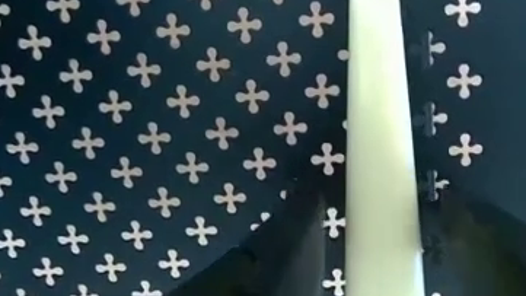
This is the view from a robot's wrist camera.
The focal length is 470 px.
fingertips to the pale knife at x=375, y=99 under 6 cm?
=> Yes
